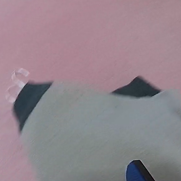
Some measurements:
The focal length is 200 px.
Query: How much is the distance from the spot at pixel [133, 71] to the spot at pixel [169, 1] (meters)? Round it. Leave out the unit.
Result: 0.25
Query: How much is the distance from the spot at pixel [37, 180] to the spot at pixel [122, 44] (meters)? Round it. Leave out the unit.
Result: 0.26
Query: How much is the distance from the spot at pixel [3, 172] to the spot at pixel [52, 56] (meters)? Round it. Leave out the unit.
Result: 0.20
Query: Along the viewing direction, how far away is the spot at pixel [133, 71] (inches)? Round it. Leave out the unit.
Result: 13
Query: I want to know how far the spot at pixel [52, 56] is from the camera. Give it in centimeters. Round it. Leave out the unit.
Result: 32
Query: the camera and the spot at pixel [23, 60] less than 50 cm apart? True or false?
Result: true
